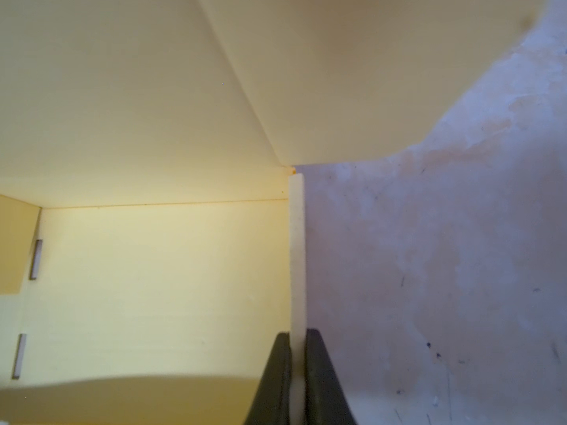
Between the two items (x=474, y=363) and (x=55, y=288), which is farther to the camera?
(x=55, y=288)

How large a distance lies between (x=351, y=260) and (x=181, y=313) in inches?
3.49

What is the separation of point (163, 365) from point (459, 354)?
13.8 cm

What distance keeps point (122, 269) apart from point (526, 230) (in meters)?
0.203

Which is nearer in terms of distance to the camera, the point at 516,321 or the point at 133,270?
the point at 516,321

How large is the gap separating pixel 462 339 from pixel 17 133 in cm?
17.5

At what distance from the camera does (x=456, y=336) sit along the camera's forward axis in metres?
0.118

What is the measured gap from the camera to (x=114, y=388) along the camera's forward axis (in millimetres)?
138

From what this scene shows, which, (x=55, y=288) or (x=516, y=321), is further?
(x=55, y=288)

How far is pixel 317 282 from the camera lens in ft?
0.428

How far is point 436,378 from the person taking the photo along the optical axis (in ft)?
0.385

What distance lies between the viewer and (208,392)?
0.430 ft

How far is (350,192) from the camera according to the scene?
0.442 feet

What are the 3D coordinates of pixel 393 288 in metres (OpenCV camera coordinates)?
(0.052, 0.033, 0.125)

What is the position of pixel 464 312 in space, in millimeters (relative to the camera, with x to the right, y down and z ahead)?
(82, 42, 119)

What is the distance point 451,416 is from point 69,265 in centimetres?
19.9

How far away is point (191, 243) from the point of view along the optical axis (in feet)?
0.474

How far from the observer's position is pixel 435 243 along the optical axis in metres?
0.125

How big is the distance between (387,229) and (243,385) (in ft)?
0.317

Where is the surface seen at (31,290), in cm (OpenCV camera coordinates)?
(-13.5, 3.9, 15.2)

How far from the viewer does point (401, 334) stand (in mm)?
122
